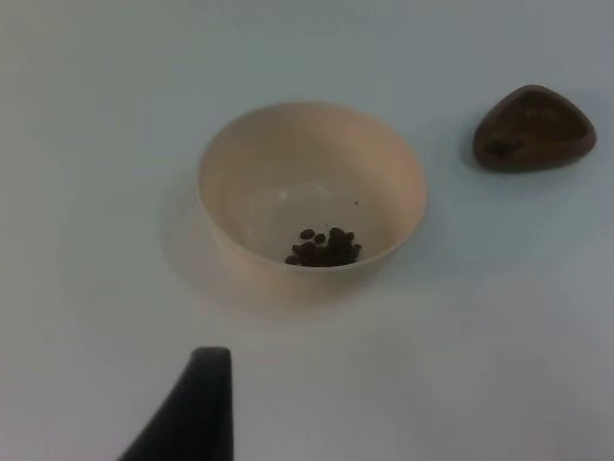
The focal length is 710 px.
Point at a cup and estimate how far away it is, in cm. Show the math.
Pixel: (534, 128)
Edge pixels: (473, 136), (588, 120)
Apparent size = sqrt((588 - 473)^2 + (136 - 120)^2) = 116 px
True size ≈ 9.2 cm
Distance = focal length * true size / apparent size = 710 * 9.2 / 116 = 56.3 cm
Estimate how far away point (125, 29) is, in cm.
66.5
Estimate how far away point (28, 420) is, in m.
0.41
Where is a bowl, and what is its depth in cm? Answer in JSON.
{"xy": [258, 174], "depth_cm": 50.7}
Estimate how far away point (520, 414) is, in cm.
41.6
